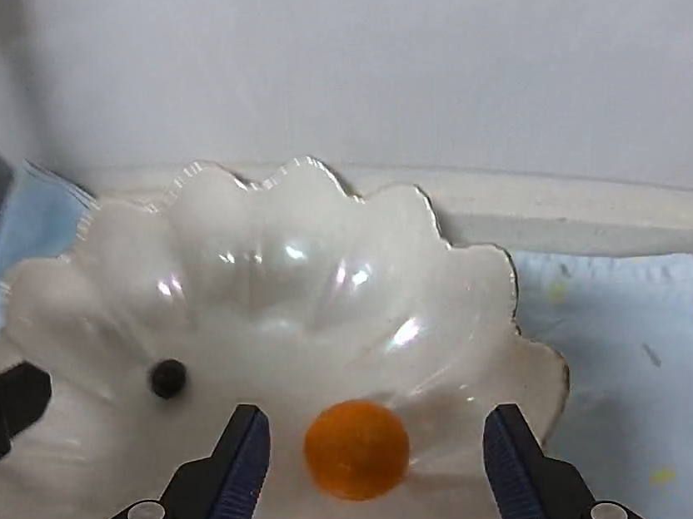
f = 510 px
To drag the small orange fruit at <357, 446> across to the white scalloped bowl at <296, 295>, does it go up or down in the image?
up
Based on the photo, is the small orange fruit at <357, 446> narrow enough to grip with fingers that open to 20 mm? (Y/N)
N
